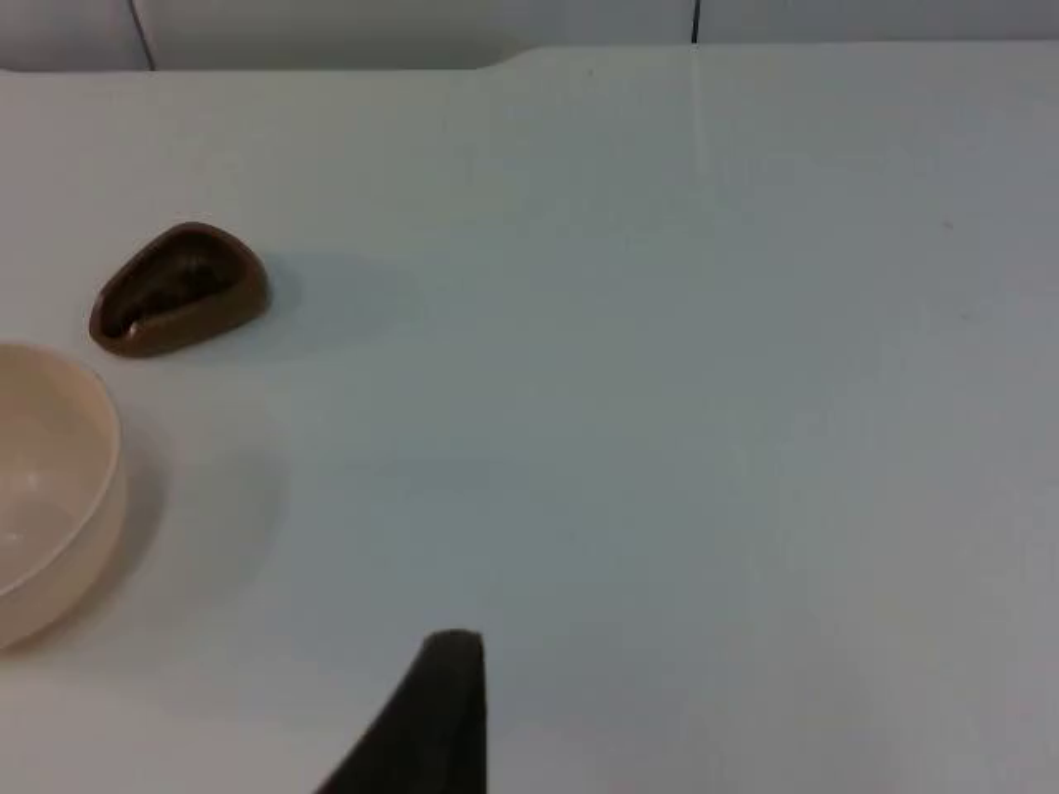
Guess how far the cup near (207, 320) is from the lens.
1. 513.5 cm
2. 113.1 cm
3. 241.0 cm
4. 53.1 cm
4
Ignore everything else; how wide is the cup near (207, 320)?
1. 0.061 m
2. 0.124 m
1
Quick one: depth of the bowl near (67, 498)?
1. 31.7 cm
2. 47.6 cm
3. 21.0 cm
2
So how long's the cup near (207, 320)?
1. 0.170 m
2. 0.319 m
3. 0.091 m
3
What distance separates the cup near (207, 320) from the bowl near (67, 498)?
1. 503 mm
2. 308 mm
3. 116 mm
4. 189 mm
3
